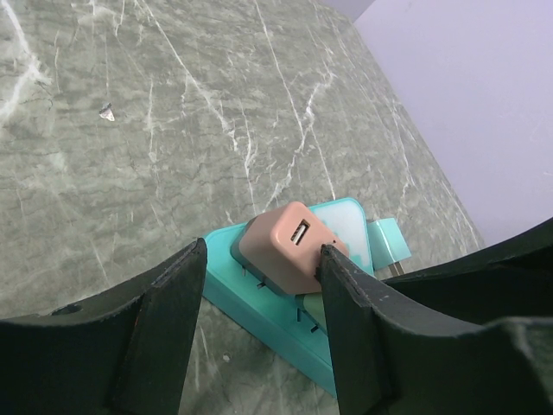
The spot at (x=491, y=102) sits 60 centimetres from the camera.
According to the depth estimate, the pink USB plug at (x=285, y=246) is 14 centimetres from the camera.
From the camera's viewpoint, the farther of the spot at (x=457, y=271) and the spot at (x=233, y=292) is the spot at (x=233, y=292).
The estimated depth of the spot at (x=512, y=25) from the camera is 56 centimetres.
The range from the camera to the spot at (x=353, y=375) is 9 centimetres.
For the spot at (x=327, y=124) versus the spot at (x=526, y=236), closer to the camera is the spot at (x=526, y=236).
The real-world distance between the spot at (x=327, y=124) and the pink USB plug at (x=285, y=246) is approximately 29 centimetres.
